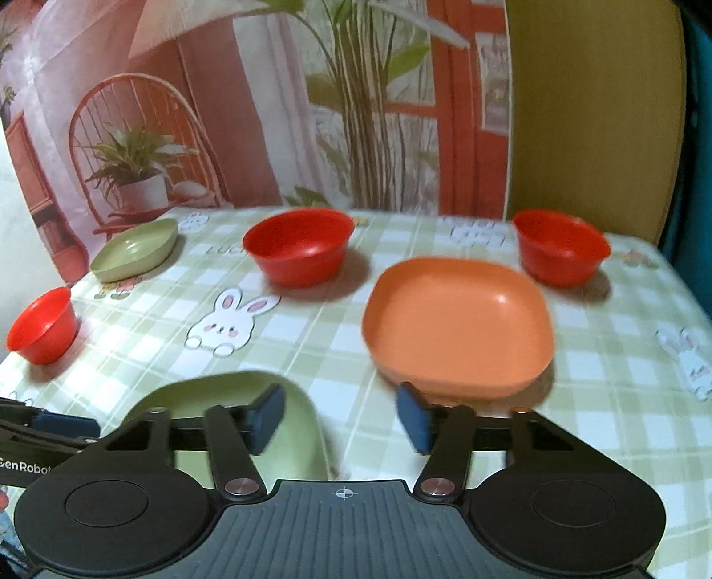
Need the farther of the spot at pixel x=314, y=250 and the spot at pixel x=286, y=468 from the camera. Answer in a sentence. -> Of the pair the spot at pixel x=314, y=250 and the spot at pixel x=286, y=468, the one farther out is the spot at pixel x=314, y=250.
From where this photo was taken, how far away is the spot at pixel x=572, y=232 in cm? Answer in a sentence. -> The depth of the spot at pixel x=572, y=232 is 32 cm.
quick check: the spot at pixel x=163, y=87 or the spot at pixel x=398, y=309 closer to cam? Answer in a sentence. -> Comparing how far the spot at pixel x=163, y=87 and the spot at pixel x=398, y=309 are from the camera, the nearer is the spot at pixel x=398, y=309.
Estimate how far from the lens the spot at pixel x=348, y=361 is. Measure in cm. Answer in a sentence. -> The distance from the camera to the spot at pixel x=348, y=361 is 26 cm.
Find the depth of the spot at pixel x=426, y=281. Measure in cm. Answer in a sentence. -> The distance from the camera to the spot at pixel x=426, y=281 comes out to 31 cm.
